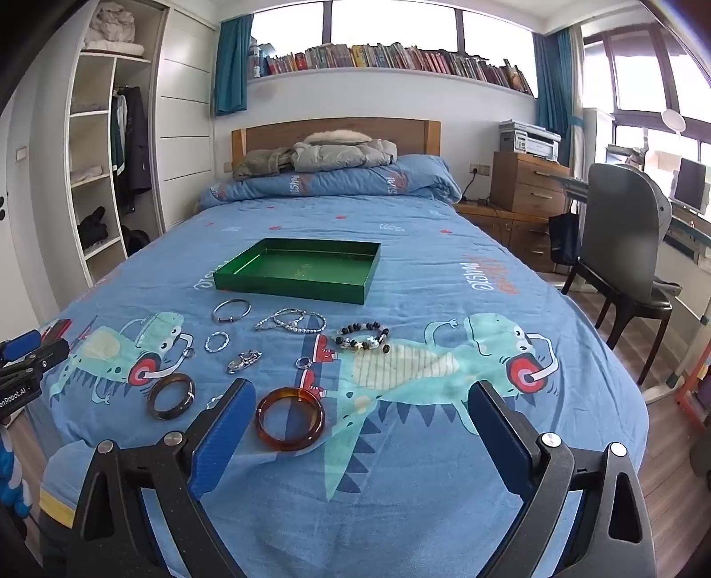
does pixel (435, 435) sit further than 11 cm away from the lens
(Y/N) Y
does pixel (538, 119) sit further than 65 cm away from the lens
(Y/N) Y
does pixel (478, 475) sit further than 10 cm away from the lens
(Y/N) Y
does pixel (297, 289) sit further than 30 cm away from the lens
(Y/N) Y
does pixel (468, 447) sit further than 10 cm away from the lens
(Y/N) Y
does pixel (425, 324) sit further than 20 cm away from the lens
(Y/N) Y
